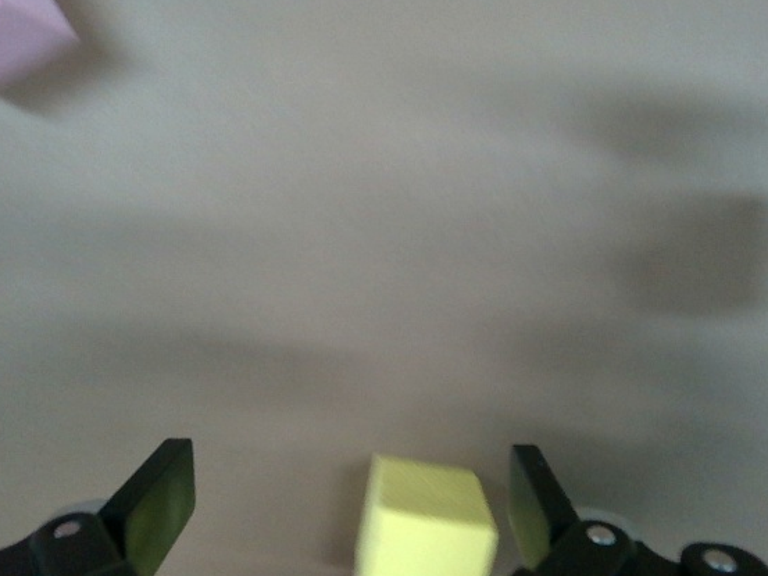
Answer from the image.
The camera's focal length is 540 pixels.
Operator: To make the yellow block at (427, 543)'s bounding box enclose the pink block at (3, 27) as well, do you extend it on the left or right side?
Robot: Left
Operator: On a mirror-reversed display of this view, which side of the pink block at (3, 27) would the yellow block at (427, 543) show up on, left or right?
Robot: Left
